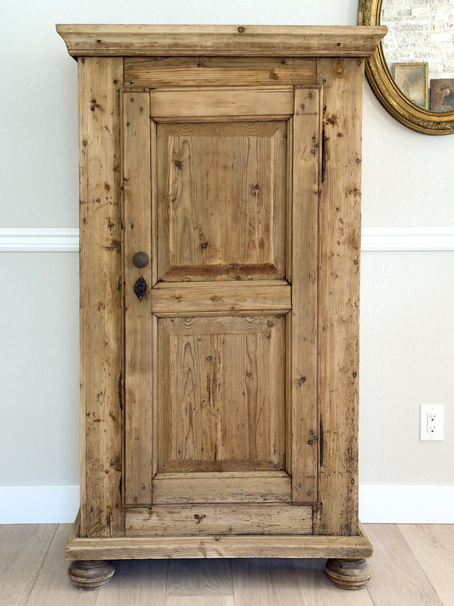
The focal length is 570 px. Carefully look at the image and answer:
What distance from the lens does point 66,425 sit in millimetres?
1981

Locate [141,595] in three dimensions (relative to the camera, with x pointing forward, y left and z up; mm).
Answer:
(1577, 234, -804)

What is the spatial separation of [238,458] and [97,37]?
1175 mm

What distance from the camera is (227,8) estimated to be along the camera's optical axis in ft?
6.09

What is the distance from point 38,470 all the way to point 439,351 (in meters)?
1.44

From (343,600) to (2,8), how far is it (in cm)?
207

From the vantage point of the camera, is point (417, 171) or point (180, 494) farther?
point (417, 171)

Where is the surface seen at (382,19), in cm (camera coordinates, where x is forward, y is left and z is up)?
(186, -51, 92)

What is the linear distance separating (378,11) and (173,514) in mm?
1673

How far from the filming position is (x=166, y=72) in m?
1.51

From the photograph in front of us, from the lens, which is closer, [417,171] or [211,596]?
[211,596]

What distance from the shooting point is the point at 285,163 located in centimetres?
153

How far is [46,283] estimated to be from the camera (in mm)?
1946

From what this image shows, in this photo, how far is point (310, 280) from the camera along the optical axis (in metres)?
1.54

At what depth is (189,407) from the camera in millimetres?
1584

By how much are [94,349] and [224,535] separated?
63 cm

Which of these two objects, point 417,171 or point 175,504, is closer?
point 175,504

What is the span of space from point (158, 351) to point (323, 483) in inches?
23.0

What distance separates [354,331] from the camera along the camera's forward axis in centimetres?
156

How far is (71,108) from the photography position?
1889mm

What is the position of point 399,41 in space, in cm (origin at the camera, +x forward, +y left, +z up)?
(187, -56, 85)
